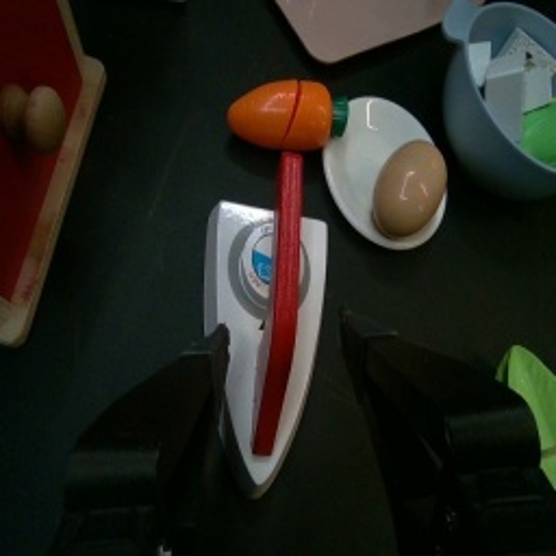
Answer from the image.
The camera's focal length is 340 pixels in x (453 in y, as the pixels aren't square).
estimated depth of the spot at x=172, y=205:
210 mm
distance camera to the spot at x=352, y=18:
301 mm
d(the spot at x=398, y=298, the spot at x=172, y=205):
152 mm
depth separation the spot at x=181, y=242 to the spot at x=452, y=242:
47 mm
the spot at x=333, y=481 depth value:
188 mm
